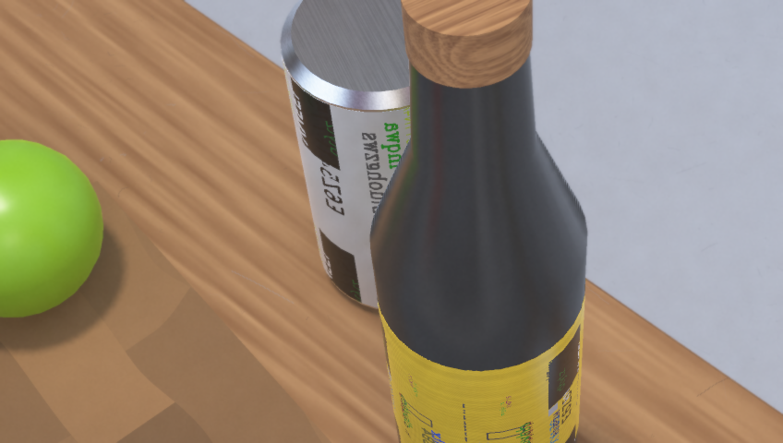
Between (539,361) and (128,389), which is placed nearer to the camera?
(539,361)

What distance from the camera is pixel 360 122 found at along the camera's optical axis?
47.3cm

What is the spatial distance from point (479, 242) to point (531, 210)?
0.015 meters

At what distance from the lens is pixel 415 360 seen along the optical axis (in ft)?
1.374

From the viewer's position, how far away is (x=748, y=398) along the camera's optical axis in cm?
52.9

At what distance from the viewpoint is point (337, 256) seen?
21.47 inches

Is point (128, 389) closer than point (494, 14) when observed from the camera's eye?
No

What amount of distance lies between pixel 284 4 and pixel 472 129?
1.357 meters

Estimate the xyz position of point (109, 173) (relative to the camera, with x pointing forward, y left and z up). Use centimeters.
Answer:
(61.5, 11.7, 2.0)

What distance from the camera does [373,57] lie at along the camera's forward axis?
476 mm

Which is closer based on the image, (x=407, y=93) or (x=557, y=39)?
(x=407, y=93)

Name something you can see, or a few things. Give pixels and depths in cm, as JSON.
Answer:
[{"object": "bottle", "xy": [478, 241], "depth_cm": 37.8}]

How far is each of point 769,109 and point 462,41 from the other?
4.153 ft

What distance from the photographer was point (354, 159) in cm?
48.9

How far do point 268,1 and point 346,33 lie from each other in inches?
48.28

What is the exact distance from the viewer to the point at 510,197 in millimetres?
373

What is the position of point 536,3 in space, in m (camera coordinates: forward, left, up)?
(1.654, -0.161, 0.243)

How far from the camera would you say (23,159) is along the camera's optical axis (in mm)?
542
